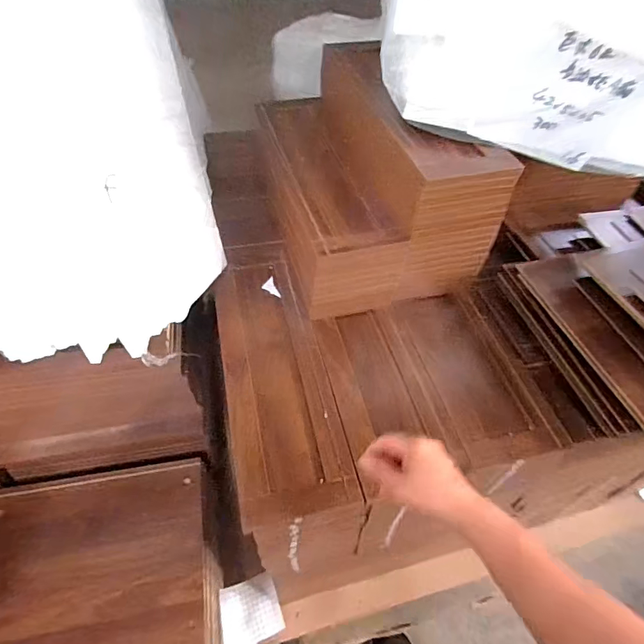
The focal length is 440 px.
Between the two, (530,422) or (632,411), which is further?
(530,422)

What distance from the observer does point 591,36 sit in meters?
0.570

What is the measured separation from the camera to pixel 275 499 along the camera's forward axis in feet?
1.982

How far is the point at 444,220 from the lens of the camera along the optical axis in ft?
2.372

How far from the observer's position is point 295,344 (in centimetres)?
77.0

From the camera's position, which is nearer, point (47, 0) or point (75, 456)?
point (47, 0)

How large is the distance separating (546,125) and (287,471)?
652mm

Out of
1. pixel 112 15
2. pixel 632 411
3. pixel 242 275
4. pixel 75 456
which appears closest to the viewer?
pixel 632 411

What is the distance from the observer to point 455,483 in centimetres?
42.5

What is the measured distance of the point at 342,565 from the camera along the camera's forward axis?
93.4 cm

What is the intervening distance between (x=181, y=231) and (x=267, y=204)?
372mm

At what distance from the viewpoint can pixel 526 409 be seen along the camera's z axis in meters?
0.701

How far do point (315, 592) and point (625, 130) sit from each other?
1078mm

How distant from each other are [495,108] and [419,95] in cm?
11.7

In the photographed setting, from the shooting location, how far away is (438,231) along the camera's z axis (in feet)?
2.436

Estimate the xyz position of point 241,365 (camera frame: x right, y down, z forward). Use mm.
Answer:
(-135, 73, 728)

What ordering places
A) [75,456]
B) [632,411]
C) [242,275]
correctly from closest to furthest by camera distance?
[632,411] < [242,275] < [75,456]

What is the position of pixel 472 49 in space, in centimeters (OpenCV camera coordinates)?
(21.2, -38.4, 61.6)

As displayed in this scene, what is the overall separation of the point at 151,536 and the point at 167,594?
11.9cm

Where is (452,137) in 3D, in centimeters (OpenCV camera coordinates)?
(21.6, -30.8, 72.8)

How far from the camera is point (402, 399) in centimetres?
71.9

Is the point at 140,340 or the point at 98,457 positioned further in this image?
the point at 98,457

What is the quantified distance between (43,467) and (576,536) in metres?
1.430
